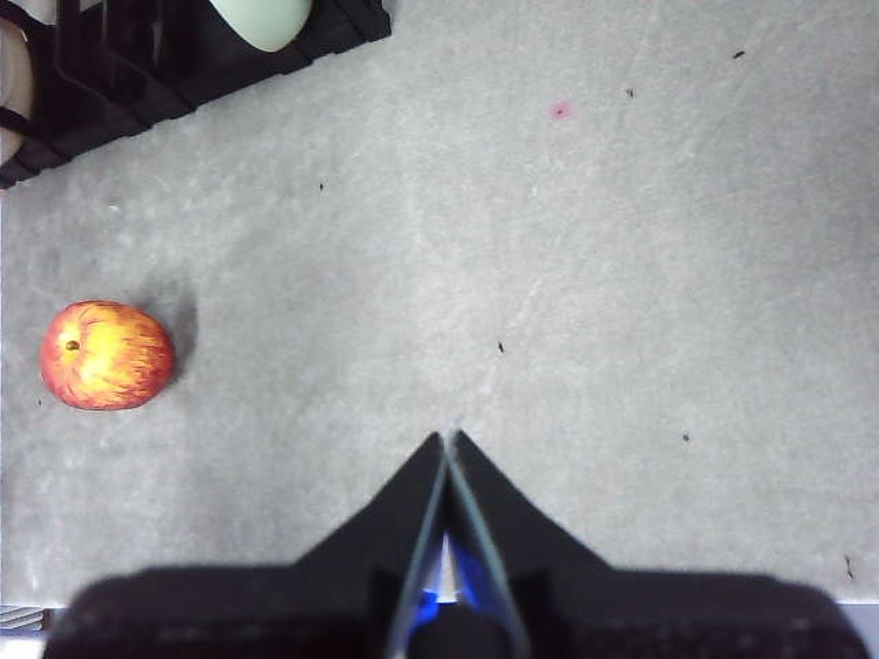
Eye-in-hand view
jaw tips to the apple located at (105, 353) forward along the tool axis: 9 inches
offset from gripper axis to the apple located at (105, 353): 8 inches left / 3 inches down
